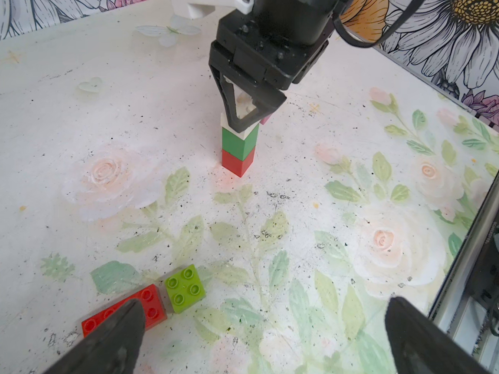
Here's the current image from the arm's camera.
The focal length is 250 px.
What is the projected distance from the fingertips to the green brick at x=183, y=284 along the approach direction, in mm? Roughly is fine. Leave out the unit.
109
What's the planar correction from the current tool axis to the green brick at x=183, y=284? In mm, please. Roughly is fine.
left by 83 / down by 113
